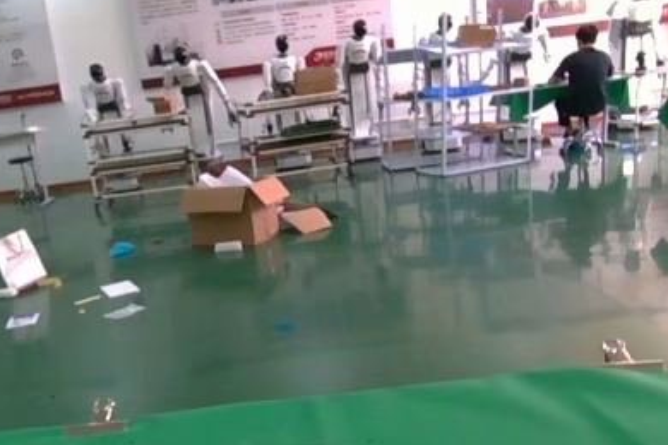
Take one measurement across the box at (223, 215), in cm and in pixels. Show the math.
Real span ~ 57.1 cm
Endpoints: (189, 220), (277, 209)
Span in pixels = sqrt((277 - 189)**2 + (220 - 209)**2) = 89 px
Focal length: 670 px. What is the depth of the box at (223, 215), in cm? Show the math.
Distance from the camera = focal length * real span / span in pixels = 670 * 57.1 / 89 = 429.9 cm
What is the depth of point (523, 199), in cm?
479.8
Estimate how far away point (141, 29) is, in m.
5.167
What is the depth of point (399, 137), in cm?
591.1
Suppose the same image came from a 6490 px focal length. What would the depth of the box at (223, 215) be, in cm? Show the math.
Distance from the camera = focal length * real span / span in pixels = 6490 * 57.1 / 89 = 4163.8 cm
